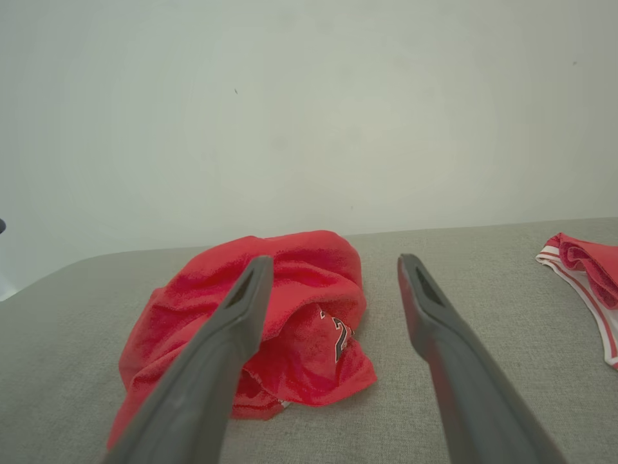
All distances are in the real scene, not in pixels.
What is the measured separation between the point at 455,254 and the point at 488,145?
267mm

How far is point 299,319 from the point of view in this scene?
0.208 meters

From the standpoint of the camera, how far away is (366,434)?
195mm

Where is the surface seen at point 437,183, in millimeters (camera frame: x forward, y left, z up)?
(569, -237, 90)

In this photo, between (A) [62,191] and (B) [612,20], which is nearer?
(B) [612,20]

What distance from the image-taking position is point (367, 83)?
21.55 inches

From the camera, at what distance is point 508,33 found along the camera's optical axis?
1.500 ft

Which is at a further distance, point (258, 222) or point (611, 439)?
point (258, 222)

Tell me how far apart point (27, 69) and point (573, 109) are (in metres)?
1.078

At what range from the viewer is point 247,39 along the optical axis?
0.586m

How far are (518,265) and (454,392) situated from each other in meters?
0.318

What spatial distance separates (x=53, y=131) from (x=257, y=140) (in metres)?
0.512

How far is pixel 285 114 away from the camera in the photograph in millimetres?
611

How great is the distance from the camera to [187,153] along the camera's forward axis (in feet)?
2.318

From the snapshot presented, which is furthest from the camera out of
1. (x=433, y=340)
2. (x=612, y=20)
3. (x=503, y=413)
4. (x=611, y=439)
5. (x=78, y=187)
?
(x=78, y=187)

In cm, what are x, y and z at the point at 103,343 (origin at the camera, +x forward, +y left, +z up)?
(35.2, 21.9, -11.9)

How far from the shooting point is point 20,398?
30.8 cm
